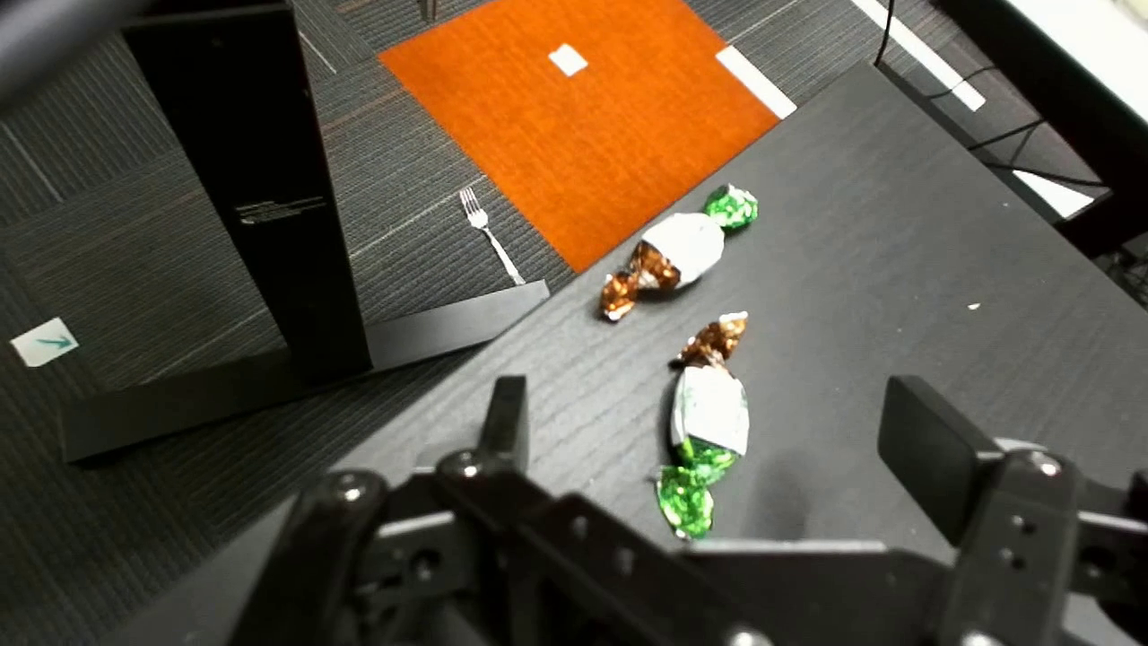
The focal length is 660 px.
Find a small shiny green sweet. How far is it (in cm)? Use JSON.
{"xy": [731, 205], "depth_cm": 21.4}
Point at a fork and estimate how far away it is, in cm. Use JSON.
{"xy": [476, 213], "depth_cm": 106.8}
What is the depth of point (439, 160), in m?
1.090
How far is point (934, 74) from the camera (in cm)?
139.5
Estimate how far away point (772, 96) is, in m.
1.310
